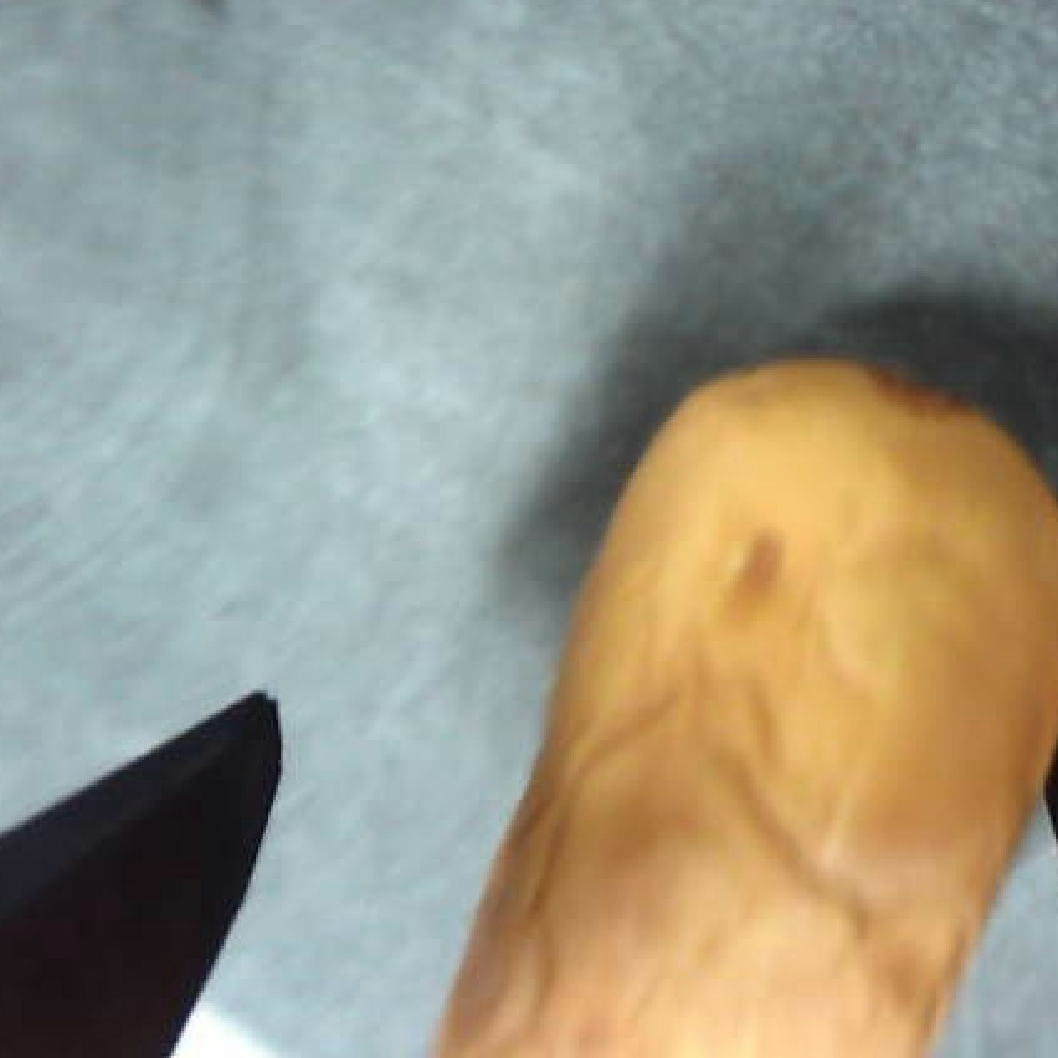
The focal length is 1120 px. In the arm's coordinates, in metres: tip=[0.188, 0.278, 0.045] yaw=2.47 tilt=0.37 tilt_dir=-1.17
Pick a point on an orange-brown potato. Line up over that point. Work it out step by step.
Orange-brown potato: pixel (823, 661)
Going straight down, the gripper lands at: (667, 727)
Offset right in the picture ≈ 0.020 m
Offset up in the picture ≈ 0.017 m
Picture right, in the arm's axes = (cos(yaw), sin(yaw)) = (cos(2.47), sin(2.47)) = (-0.783, 0.622)
Picture up, in the arm's axes = (-sin(yaw), cos(yaw)) = (-0.622, -0.783)
Move = offset right · picture right + offset up · picture up = 0.020 · (-0.783, 0.622) + 0.017 · (-0.622, -0.783) = (-0.026, -0.001) m
New position = tip + move = (0.188, 0.278) + (-0.026, -0.001) = (0.162, 0.277) m
Length of the move = √((-0.026)² + (-0.001)²) = 0.026 m
Lined up before the move (within 0.02 m)? 0.026 ≥ 0.02, so no
